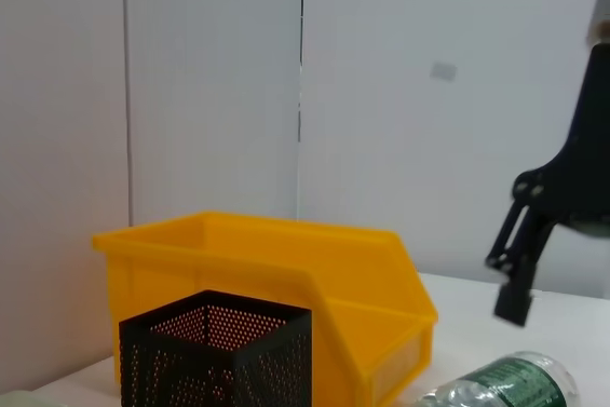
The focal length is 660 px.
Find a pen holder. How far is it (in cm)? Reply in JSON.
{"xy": [216, 366], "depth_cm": 29.0}
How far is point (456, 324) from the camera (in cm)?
65.7
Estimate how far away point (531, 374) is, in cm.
39.2
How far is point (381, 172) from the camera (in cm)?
88.4
